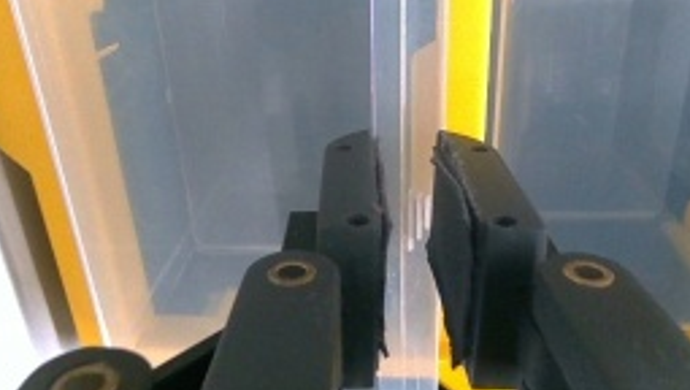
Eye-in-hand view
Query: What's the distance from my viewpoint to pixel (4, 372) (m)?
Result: 0.151 m.
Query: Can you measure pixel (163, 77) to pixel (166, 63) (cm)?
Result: 0.4 cm.
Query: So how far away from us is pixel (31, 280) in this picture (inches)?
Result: 6.3 in.
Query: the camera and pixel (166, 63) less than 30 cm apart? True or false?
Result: True.
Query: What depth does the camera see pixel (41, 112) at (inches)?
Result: 5.4 in.
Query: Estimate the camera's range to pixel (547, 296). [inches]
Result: 2.8 in.
